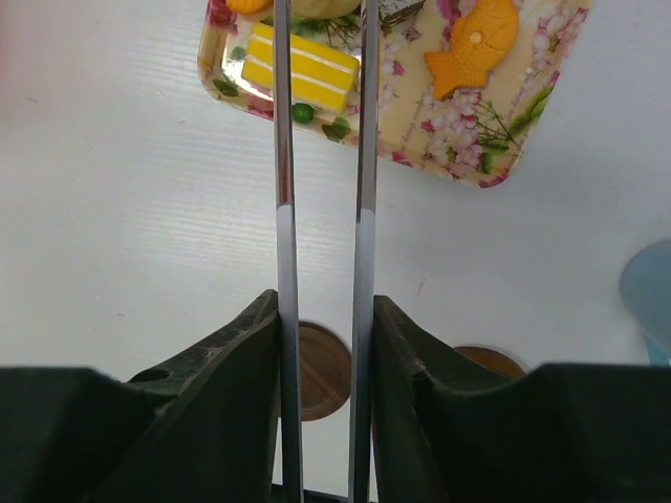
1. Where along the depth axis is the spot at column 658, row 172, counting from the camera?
~268 millimetres
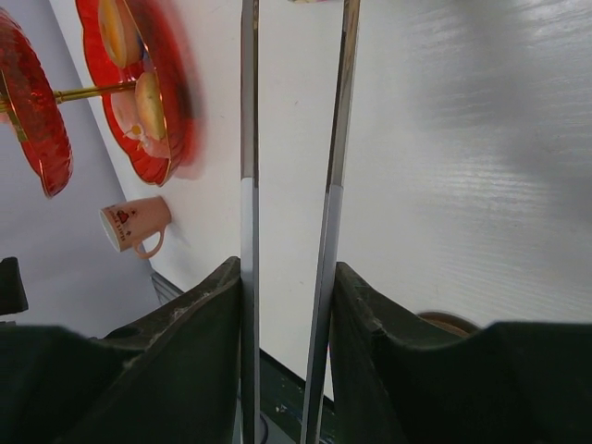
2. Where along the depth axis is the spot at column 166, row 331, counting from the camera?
~72 millimetres
